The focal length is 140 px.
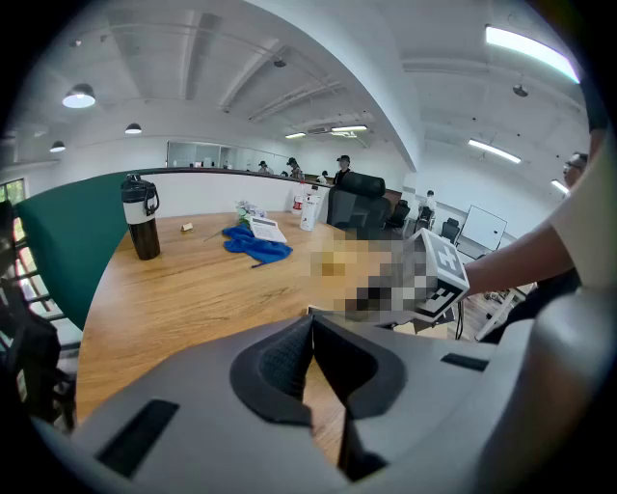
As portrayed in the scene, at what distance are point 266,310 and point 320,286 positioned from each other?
0.145m

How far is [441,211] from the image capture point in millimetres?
3141

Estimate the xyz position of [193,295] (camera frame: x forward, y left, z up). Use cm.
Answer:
(23.2, 22.7, -9.7)

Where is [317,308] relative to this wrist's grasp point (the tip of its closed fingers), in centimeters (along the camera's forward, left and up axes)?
(17.1, -0.8, -7.2)

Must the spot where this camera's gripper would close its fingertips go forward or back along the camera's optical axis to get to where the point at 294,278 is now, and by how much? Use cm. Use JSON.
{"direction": "forward", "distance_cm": 24.6}

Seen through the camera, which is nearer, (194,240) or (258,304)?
(258,304)

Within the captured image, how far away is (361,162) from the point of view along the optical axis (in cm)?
417.1

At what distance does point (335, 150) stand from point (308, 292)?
5413 mm

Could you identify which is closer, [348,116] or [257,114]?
[348,116]

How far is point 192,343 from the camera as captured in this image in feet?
0.514

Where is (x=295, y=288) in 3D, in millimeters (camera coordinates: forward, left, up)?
(326, 33, -96)

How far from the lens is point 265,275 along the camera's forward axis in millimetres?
342

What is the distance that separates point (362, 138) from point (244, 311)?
5.158 m

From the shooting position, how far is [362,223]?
1.111 meters

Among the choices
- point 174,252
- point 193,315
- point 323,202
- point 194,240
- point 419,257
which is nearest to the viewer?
point 419,257

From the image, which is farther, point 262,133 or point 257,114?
point 262,133

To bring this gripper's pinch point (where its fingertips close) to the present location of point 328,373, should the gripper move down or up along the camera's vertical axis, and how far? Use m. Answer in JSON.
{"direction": "down", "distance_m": 0.036}

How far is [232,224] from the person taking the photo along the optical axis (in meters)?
0.582

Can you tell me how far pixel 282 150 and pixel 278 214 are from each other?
5.841m

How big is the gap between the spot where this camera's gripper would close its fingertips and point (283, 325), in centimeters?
3.3

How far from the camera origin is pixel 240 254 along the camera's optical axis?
401mm

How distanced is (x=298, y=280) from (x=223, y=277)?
17.8cm

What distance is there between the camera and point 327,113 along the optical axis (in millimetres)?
3140

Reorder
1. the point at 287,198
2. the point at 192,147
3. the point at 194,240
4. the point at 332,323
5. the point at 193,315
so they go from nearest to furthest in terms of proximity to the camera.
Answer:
the point at 332,323 < the point at 193,315 < the point at 194,240 < the point at 287,198 < the point at 192,147

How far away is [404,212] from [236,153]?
5792 millimetres

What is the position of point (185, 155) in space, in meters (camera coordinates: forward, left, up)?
(3.389, 4.007, 2.916)

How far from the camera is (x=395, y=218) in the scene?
12.416 ft
